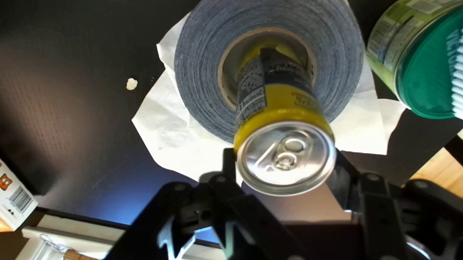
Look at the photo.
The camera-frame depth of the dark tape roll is 8.8 in.
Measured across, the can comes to 1.9 in.
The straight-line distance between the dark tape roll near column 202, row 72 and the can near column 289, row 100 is 4.2 in.
